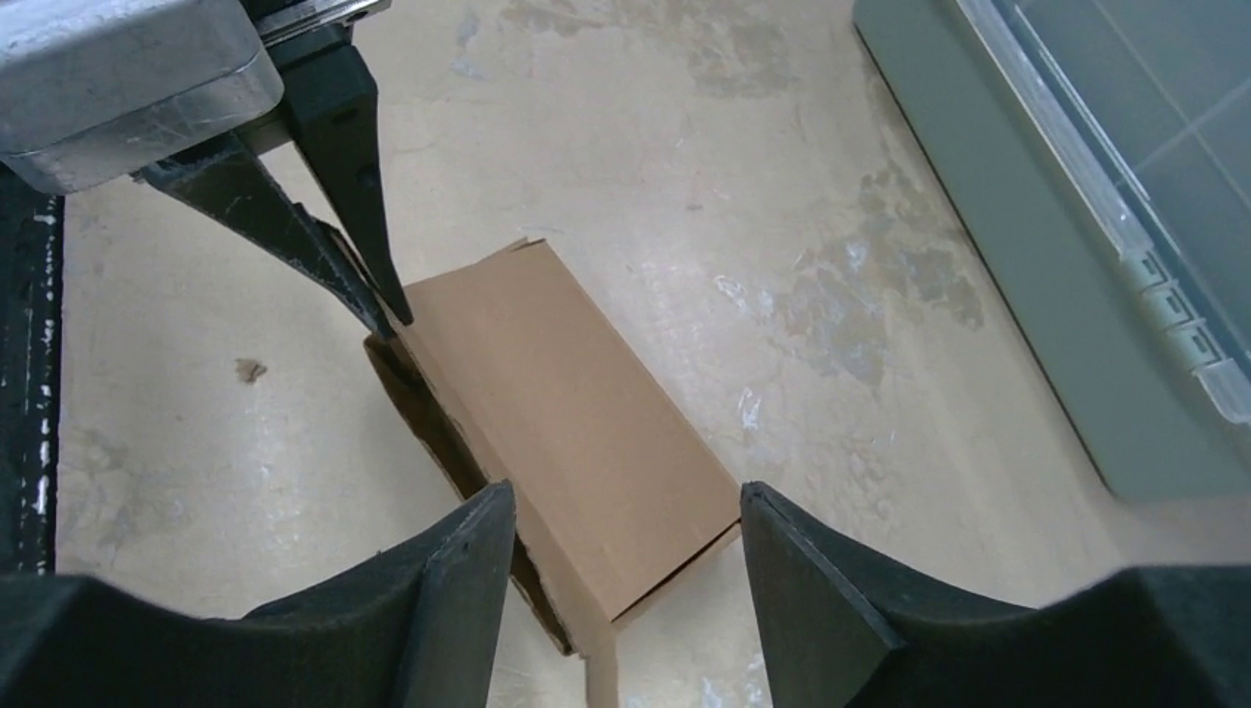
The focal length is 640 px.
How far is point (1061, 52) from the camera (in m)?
0.32
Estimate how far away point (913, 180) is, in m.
0.44
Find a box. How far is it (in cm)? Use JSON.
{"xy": [531, 401], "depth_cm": 28.7}
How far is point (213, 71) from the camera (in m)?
0.11
